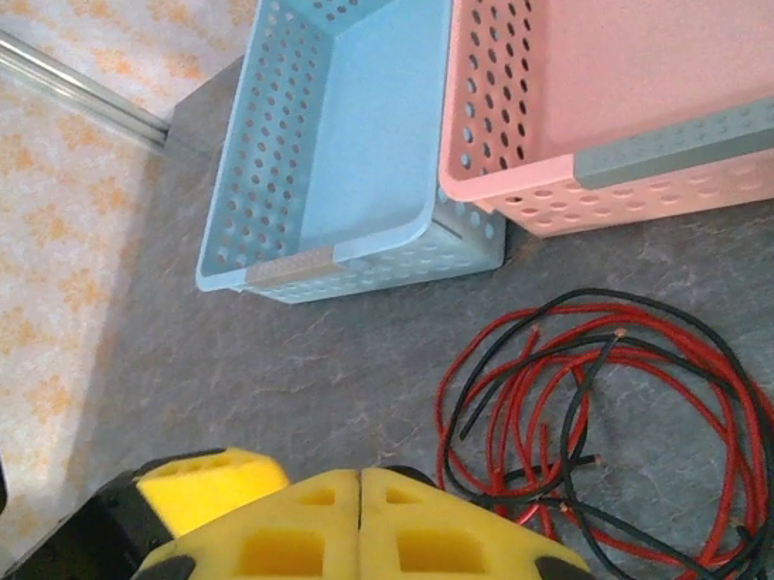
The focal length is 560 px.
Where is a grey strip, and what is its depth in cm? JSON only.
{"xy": [771, 122], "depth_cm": 16.6}
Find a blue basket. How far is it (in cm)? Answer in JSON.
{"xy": [327, 207], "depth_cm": 44.7}
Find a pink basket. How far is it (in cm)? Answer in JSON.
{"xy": [627, 87], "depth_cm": 29.4}
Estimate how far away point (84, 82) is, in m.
0.745
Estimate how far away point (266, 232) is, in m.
0.435
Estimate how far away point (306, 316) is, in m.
0.428
